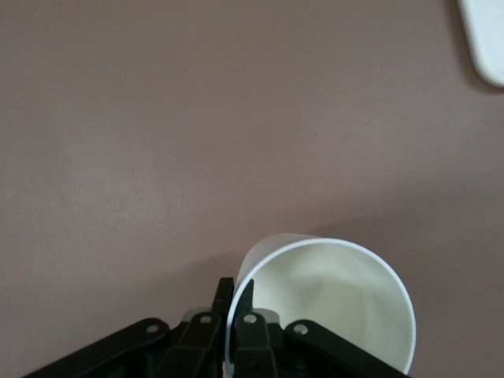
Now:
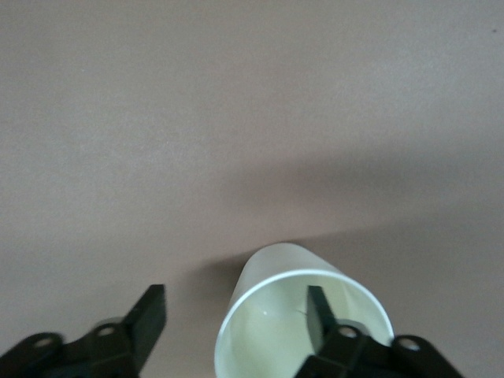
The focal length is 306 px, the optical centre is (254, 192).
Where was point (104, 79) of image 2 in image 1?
[89, 166]
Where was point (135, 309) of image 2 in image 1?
on the gripper
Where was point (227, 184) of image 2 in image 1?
[173, 239]
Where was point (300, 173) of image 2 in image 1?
[226, 231]
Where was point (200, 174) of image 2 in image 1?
[154, 232]
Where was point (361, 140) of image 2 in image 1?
[270, 206]
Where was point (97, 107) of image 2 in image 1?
[83, 185]
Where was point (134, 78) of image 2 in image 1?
[110, 165]
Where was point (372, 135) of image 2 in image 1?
[278, 202]
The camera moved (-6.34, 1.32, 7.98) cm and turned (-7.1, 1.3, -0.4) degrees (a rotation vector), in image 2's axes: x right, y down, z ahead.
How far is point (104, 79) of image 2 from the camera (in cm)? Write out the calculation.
Match in image 1: (89, 166)
Lens distortion: small
Without the rotation = (89, 166) rotated by (7.1, -1.3, 0.4) degrees = (77, 125)
Disparity in y = 125 − 79 = 46 px
Pixels from centre = 125 − 192 = -67 px
Depth = (focal length × move down − pixels from centre × move ahead) / disparity = (306 × 1.32 − (-67) × 7.98) / 46 = (403.92 − (-534.66)) / 46 = 938.58 / 46 = 20.4 cm
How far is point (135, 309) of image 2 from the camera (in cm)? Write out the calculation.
Match in image 1: it moves with the camera, so can't triangulate
Depth ≈ 12.9 cm
